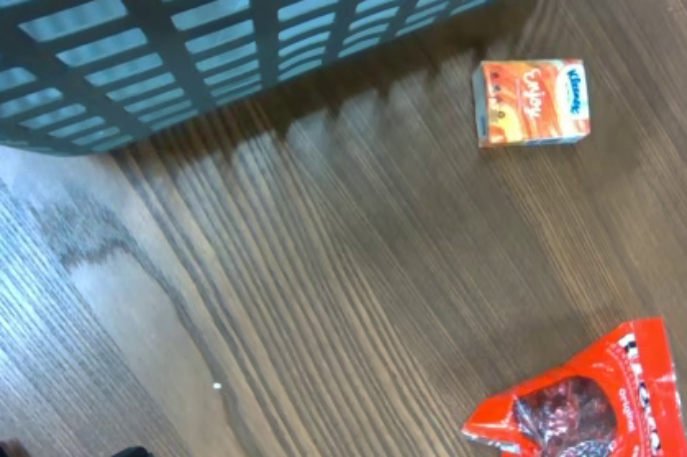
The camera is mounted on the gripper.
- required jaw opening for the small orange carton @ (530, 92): 5.4 cm
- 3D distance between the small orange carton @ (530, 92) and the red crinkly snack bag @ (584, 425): 22.0 cm
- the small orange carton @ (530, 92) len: 7.7 cm
